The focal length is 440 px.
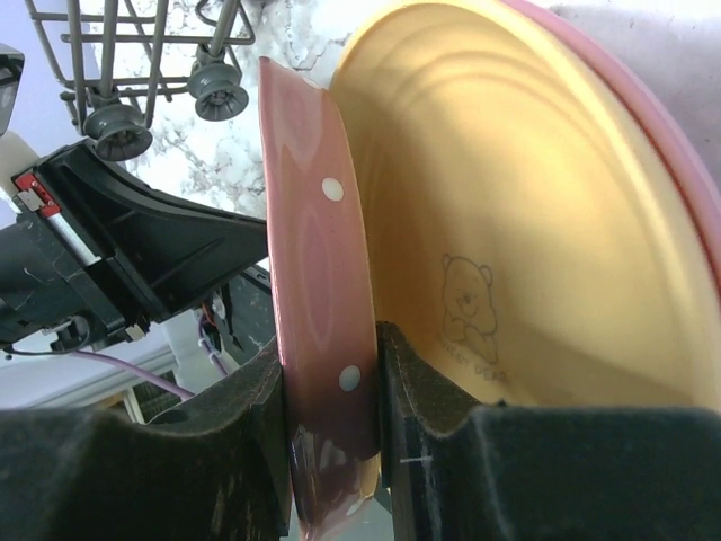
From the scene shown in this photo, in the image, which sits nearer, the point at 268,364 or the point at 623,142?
the point at 623,142

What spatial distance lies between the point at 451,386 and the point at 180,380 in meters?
0.872

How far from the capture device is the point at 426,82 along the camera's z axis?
0.136m

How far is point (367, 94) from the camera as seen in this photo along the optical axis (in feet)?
0.497

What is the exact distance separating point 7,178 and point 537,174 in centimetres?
22.5

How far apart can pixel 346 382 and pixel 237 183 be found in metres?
0.277

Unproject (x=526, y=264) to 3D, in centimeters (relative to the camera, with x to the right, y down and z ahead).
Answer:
(5.1, -0.3, 13.9)

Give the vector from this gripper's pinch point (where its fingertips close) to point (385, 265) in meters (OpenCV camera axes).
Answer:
(0.015, -0.023, 0.038)

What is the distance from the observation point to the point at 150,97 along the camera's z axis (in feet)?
0.787

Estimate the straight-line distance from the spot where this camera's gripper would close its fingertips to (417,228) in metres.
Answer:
0.051

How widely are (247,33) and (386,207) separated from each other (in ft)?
0.556

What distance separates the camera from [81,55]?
0.196 m

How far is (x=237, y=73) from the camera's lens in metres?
0.238

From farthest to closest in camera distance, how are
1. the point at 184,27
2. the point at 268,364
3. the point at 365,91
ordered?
the point at 184,27, the point at 365,91, the point at 268,364

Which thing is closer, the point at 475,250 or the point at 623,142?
the point at 623,142

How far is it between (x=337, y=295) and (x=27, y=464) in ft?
0.280

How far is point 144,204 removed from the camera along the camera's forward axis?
0.228 meters

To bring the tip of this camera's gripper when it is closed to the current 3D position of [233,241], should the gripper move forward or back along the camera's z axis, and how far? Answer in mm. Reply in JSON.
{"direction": "forward", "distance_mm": 113}

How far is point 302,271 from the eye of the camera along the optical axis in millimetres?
110

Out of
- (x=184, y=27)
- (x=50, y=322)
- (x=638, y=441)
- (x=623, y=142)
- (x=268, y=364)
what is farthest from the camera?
(x=184, y=27)

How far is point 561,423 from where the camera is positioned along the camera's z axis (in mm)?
32

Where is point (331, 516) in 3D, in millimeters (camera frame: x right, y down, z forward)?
(-8, 62, 112)

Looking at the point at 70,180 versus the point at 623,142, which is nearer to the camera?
the point at 623,142

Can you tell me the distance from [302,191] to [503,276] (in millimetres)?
75

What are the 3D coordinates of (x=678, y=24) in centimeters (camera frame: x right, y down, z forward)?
(7.9, -6.2, 10.9)

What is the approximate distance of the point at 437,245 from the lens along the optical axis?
0.168 m

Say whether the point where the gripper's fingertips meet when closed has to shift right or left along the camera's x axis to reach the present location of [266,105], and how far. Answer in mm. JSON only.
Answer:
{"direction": "left", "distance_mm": 20}
